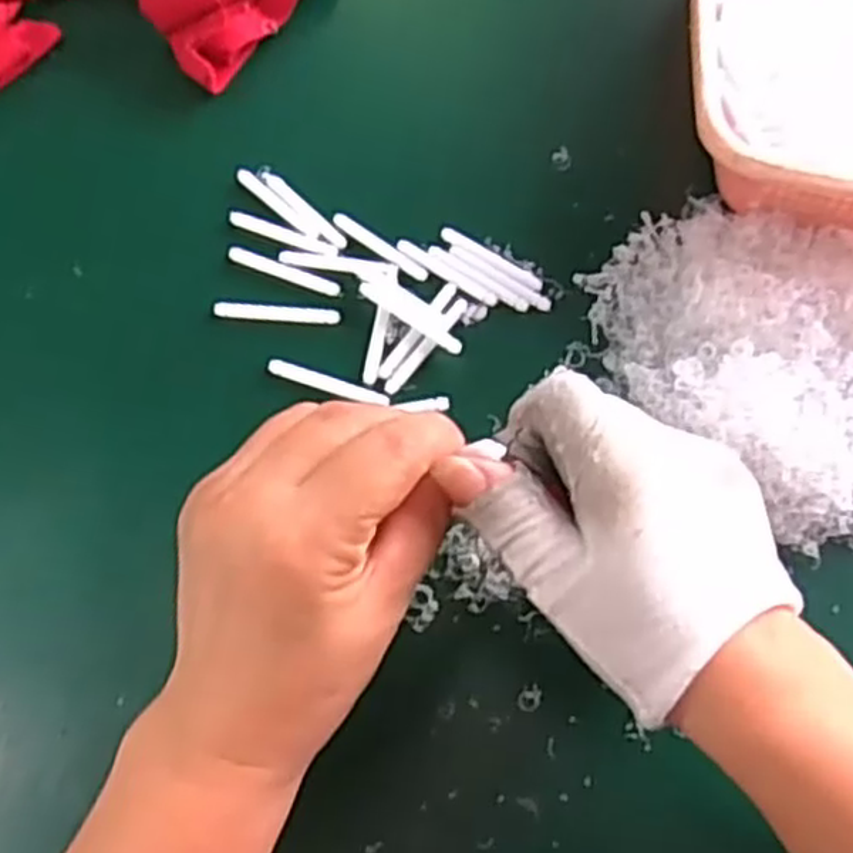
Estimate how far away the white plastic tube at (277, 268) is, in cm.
45.9
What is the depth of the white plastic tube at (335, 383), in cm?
43.1
